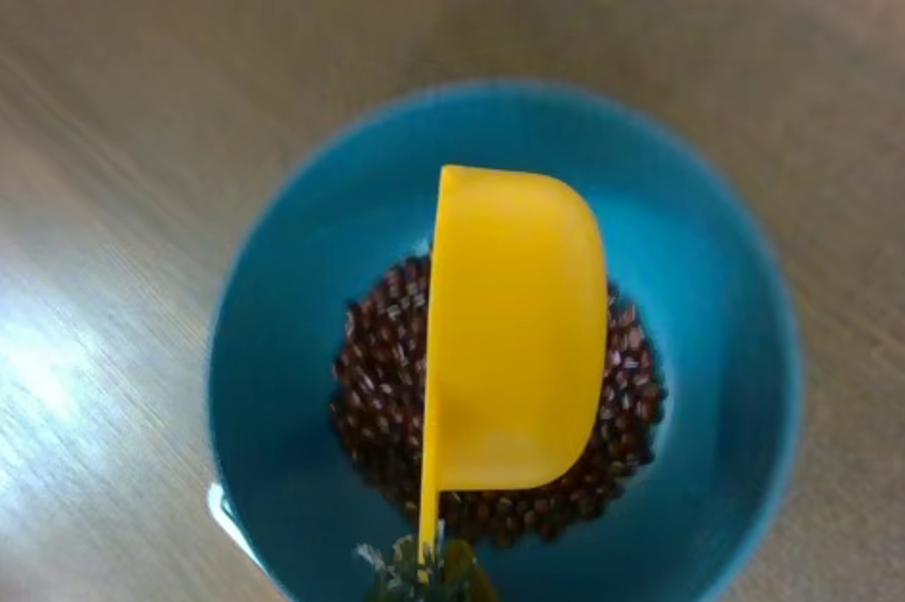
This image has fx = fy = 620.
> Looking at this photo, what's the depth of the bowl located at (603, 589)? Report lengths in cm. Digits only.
18.9
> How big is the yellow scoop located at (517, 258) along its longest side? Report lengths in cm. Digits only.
5.7
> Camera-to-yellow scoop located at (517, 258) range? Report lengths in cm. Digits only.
10.5
